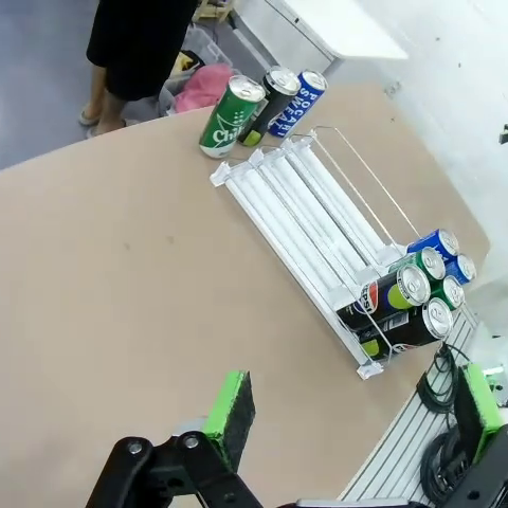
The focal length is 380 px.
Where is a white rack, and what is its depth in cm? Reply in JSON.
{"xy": [320, 233], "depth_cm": 61.8}
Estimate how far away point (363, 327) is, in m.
0.538
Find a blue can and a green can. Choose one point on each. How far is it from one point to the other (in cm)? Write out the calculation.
Blue can: pixel (439, 238), depth ≈ 57.1 cm
Green can: pixel (428, 259), depth ≈ 52.4 cm
Gap in the image plane ≈ 4.9 cm
Depth gap = 57.1 − 52.4 = 4.7 cm
Distance = √(gap in the image plane² + depth gap²) = √(4.9² + 4.7²) = 6.8 cm
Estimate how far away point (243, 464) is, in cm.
40.1
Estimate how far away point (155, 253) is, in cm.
45.3
